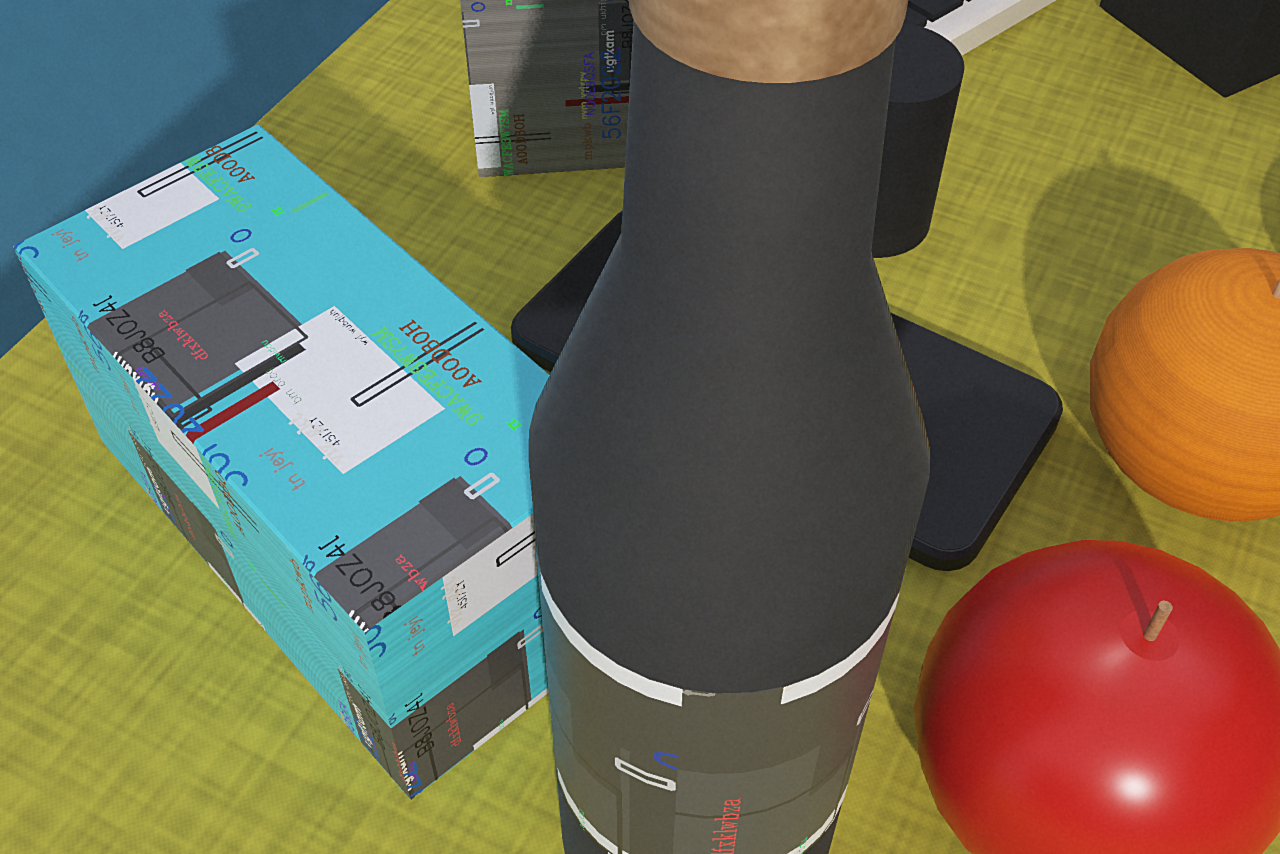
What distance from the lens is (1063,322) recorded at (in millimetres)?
418

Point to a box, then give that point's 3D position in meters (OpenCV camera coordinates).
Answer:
(317,437), at (-0.067, 0.002, 0.294)

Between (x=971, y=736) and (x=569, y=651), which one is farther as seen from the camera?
(x=971, y=736)

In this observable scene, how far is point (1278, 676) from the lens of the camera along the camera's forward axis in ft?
0.90

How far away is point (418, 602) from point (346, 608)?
0.01 metres

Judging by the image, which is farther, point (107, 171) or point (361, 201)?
point (107, 171)

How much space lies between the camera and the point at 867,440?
18.7 cm

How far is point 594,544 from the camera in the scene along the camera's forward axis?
19.6 centimetres

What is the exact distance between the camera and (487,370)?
306 millimetres

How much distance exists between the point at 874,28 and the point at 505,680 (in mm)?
208

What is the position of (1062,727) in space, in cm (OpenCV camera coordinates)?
(7.9, 5.6, 26.3)

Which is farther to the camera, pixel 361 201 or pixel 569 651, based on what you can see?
pixel 361 201

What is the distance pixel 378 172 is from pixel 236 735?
0.659 feet

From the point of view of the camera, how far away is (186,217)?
0.34 metres

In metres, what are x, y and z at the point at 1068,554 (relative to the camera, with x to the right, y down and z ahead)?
(0.087, 0.026, 0.289)

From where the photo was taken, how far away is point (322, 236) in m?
0.33

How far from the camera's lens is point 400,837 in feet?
1.04

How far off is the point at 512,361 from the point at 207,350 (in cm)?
6.7
